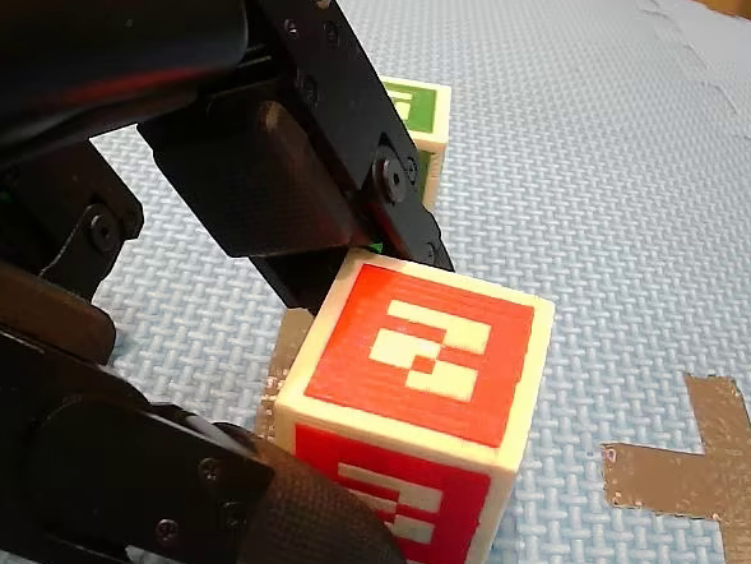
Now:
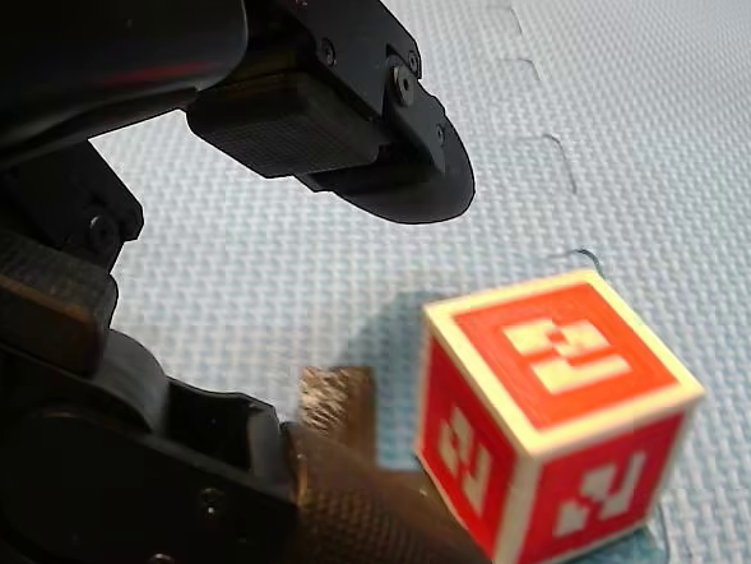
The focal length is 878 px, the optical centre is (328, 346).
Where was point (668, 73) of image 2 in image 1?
out of view
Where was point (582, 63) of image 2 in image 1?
out of view
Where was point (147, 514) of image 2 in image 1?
on the gripper
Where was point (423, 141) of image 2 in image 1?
moved
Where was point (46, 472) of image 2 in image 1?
on the gripper
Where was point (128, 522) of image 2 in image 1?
on the gripper
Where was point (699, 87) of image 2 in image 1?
out of view
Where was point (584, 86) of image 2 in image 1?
out of view
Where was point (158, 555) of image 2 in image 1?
on the gripper
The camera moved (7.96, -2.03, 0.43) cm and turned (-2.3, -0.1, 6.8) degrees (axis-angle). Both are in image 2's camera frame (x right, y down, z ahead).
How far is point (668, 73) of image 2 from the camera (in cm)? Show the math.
Match in image 1: out of view, so can't triangulate
Depth by eye ≈ 27.7 cm
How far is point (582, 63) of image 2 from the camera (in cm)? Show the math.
Match in image 1: out of view, so can't triangulate
Depth by eye ≈ 28.2 cm
